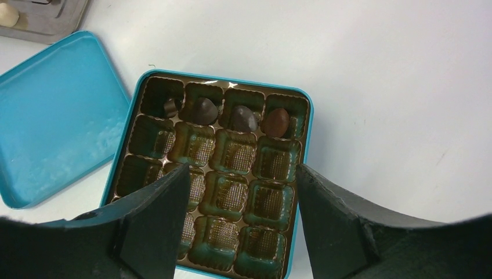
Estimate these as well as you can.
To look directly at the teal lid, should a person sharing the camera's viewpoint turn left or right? left
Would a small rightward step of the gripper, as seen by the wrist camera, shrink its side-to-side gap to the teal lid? no
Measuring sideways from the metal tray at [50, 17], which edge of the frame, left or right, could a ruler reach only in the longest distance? right
